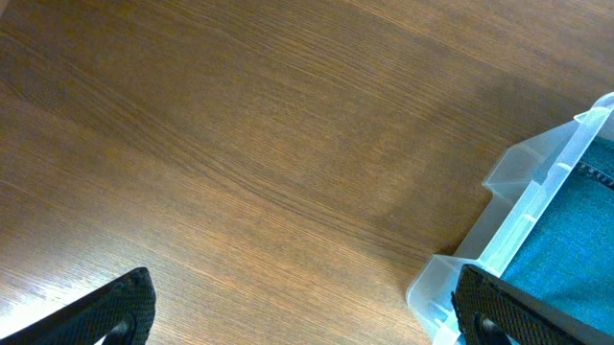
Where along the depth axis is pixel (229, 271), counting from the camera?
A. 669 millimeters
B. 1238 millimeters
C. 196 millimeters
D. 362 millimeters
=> D.
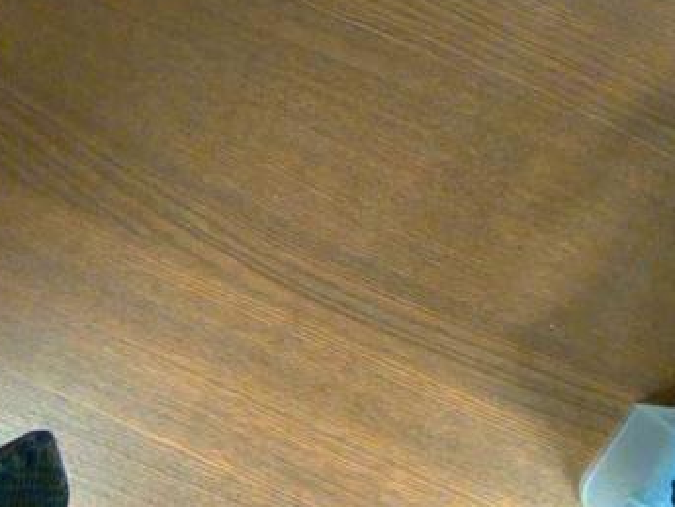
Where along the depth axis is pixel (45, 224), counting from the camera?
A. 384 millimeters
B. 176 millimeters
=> A.
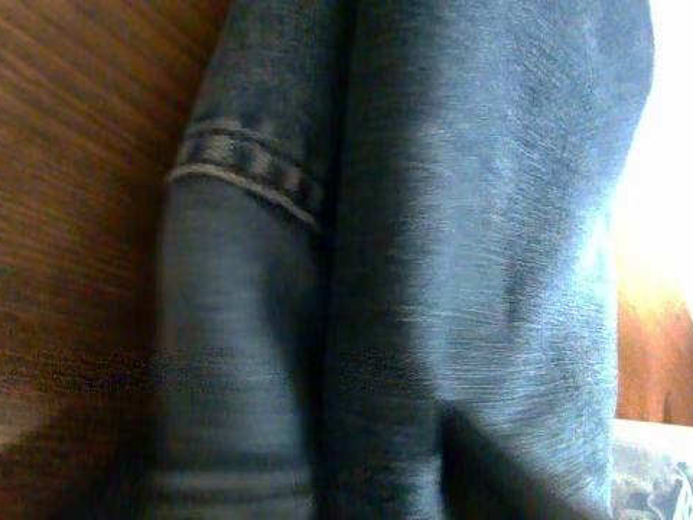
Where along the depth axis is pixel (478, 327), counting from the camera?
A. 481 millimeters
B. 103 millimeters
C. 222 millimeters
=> B.
